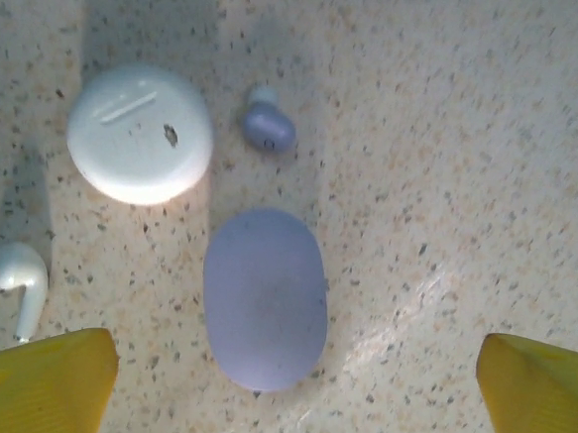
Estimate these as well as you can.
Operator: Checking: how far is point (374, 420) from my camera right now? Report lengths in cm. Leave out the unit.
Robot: 15.2
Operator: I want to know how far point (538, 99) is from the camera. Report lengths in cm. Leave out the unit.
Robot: 18.6
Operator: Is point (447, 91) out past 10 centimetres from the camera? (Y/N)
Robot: Y
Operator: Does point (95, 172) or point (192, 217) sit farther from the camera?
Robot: point (192, 217)
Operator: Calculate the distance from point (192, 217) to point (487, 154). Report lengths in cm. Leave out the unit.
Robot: 13.5
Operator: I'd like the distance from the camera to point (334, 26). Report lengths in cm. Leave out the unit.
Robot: 16.9
